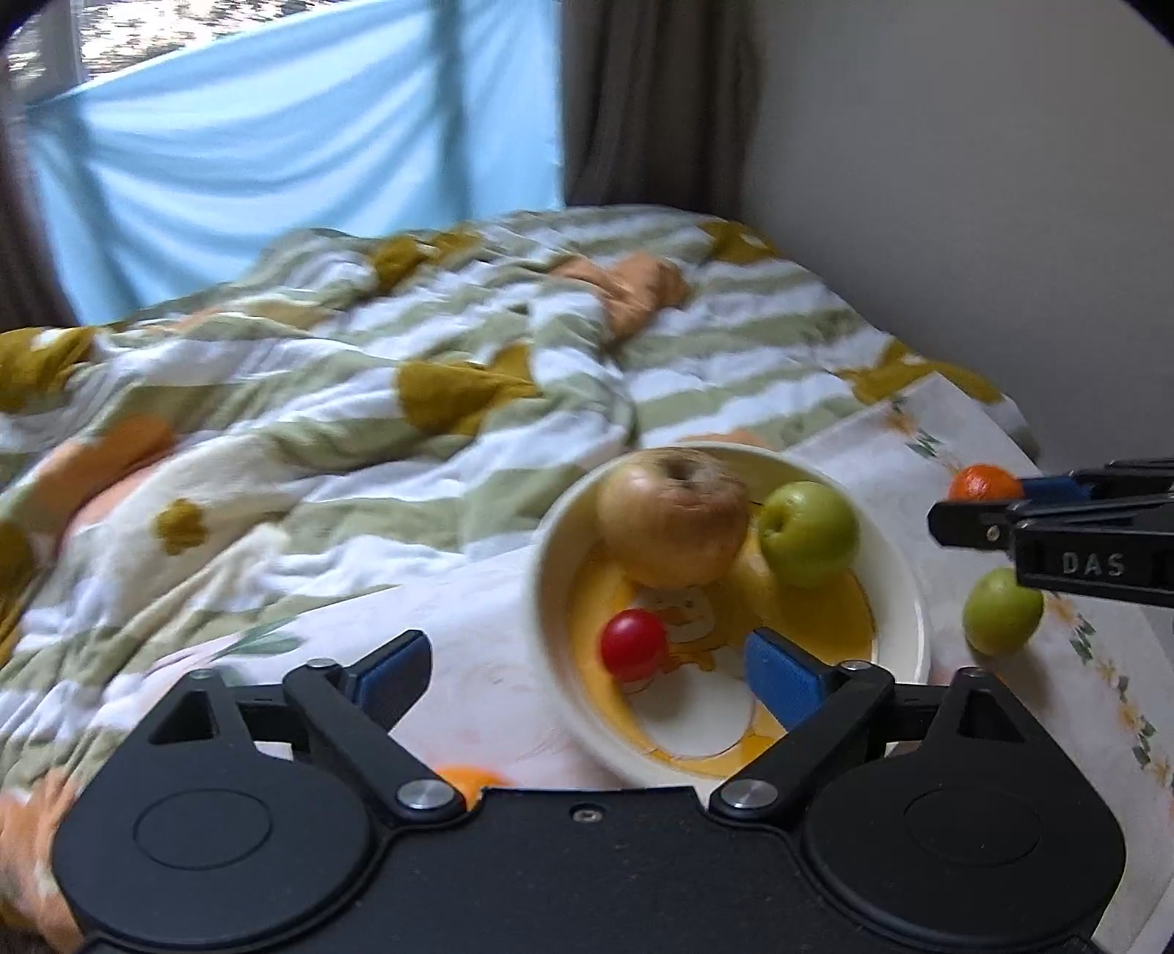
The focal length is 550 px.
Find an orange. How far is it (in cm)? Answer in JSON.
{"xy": [980, 481], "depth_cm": 18.5}
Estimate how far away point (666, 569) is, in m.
0.240
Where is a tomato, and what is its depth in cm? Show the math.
Position in the image: (633, 641)
Edges: (629, 609), (637, 680)
Size in the image = √((637 − 629)² + (680 − 609)²) = 71 px
Physical size ≈ 3.2 cm
Distance from the camera = focal length × physical size / size in the image = 550 × 3.2 / 71 = 24.8 cm
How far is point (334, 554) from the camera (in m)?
0.501
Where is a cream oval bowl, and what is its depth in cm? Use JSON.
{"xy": [569, 531], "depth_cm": 27.0}
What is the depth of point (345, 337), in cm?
77.6
